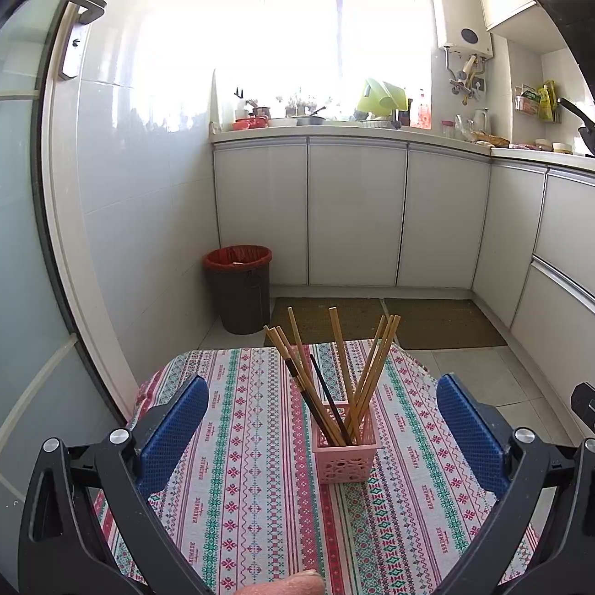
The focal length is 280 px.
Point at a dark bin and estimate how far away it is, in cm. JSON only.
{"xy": [236, 271], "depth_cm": 95.8}
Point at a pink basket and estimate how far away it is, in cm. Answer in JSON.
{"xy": [338, 463], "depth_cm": 30.1}
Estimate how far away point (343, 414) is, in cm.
35.0
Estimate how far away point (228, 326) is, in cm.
109.6
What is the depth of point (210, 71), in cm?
80.3
